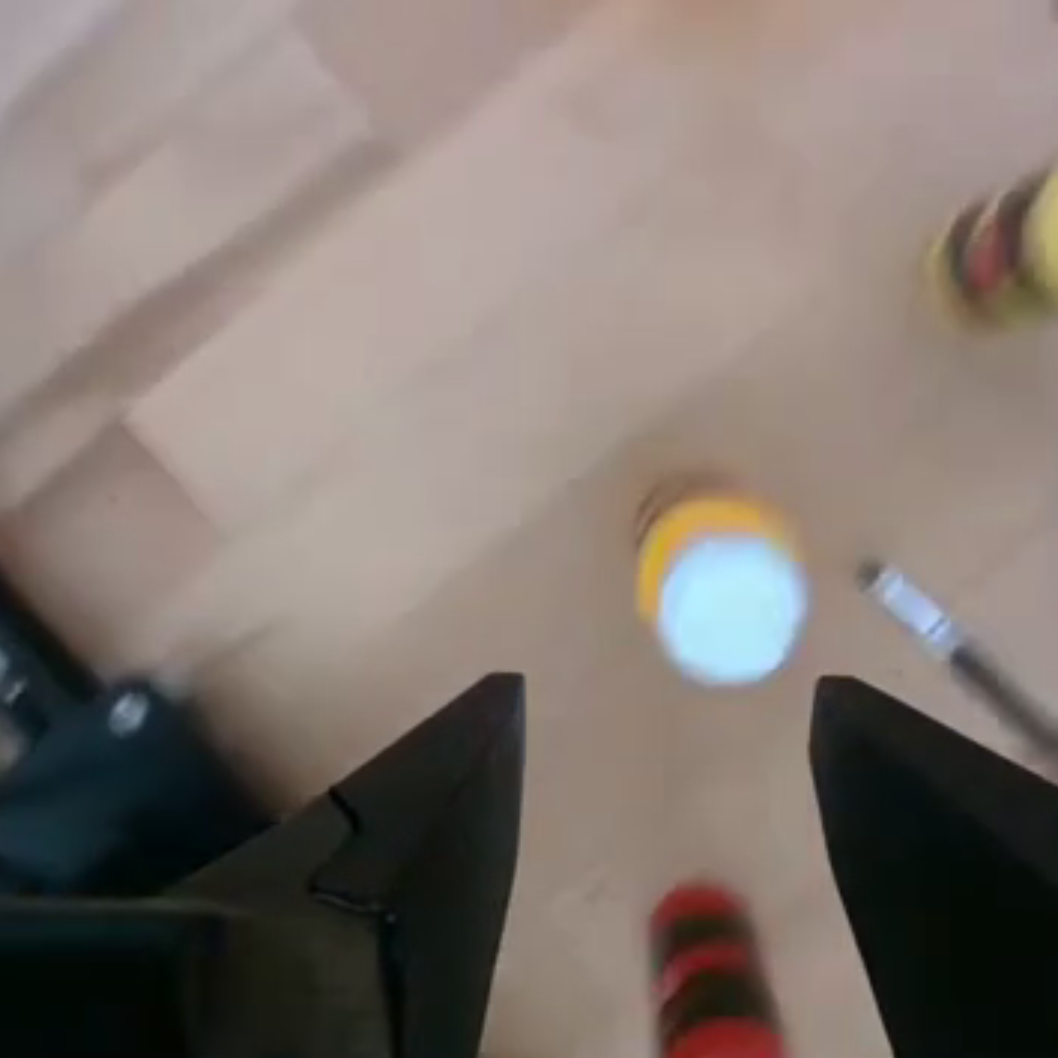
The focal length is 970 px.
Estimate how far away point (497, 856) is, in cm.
8.9
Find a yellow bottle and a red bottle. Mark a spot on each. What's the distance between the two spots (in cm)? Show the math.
Yellow bottle: at (724, 587), depth ≈ 17.7 cm
Red bottle: at (709, 972), depth ≈ 25.1 cm
Gap in the image plane ≈ 10.4 cm
Depth gap = 25.1 − 17.7 = 7.4 cm
Distance = √(gap in the image plane² + depth gap²) = √(10.4² + 7.4²) = 12.8 cm
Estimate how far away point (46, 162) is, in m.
0.261
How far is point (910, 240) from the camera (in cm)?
25.9
